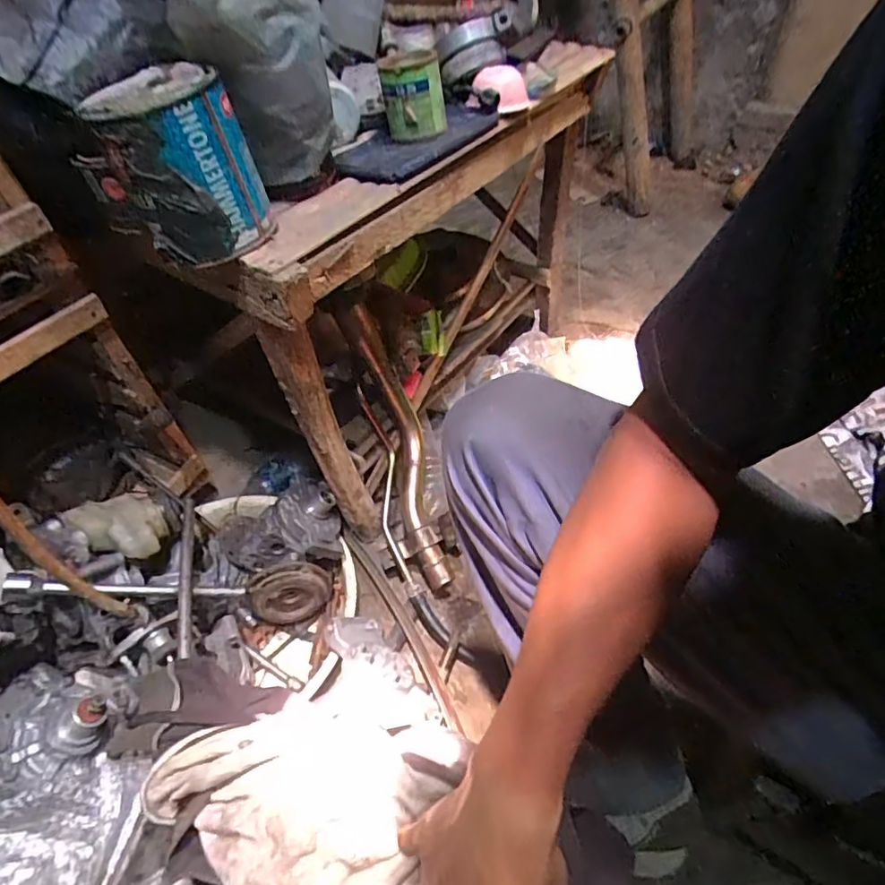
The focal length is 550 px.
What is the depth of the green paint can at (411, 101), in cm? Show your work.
Edge pixels: (405, 53), (419, 140)
Actual size ≈ 9.9 cm
Size in pixels = √((419 − 405)² + (140 − 53)²) = 88 px
Depth = focal length × actual size ÷ size in pixels = 550 × 9.9 ÷ 88 = 61.9 cm
